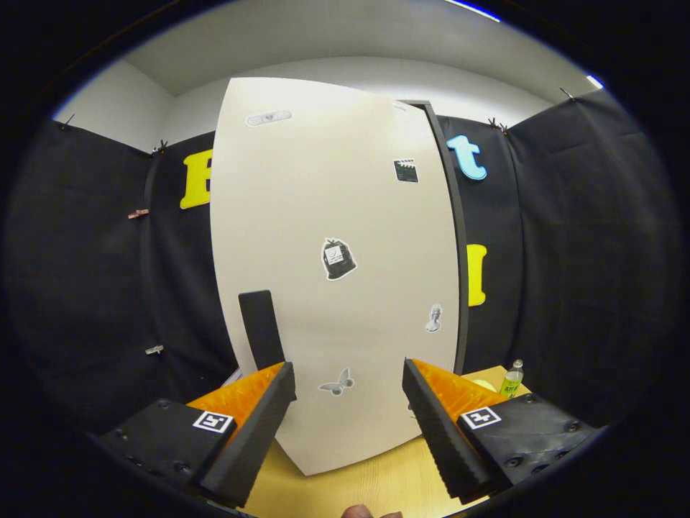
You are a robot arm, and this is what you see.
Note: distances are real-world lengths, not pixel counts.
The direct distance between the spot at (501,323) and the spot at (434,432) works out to 1148 mm.
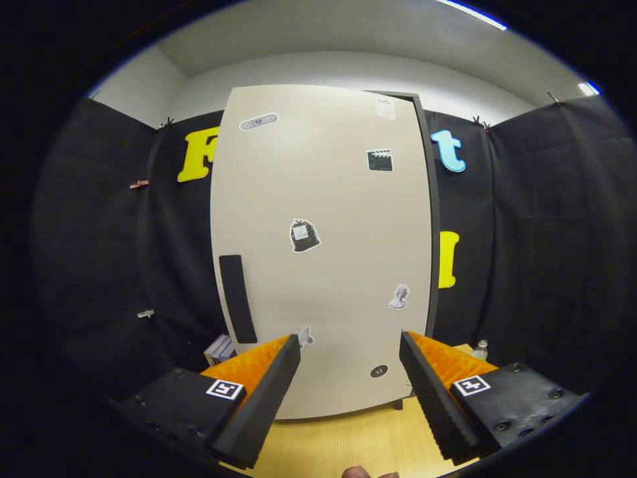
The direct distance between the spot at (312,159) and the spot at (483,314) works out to 1228 mm.
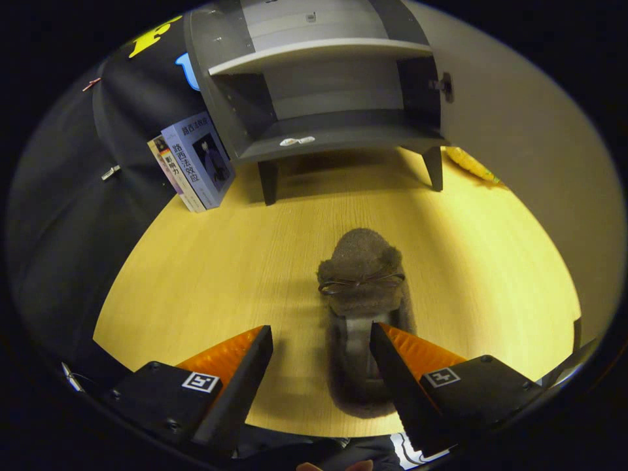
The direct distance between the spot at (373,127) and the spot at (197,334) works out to 465 mm.
